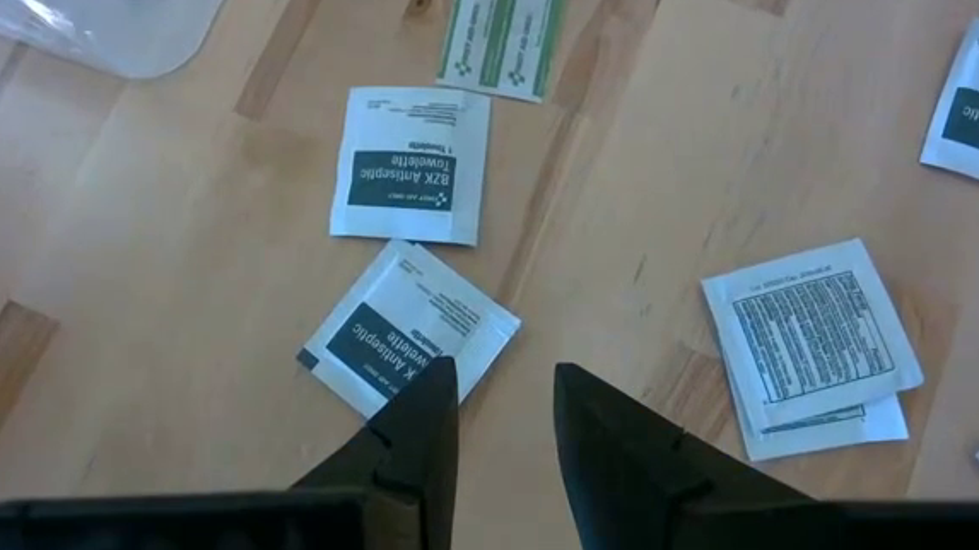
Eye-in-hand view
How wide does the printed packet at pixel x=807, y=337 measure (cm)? 5.9 centimetres.
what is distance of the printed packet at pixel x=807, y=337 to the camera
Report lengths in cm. 18.0 centimetres.
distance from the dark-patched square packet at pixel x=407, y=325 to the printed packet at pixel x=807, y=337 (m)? 0.132 metres.
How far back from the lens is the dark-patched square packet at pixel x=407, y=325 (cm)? 18.8 centimetres.
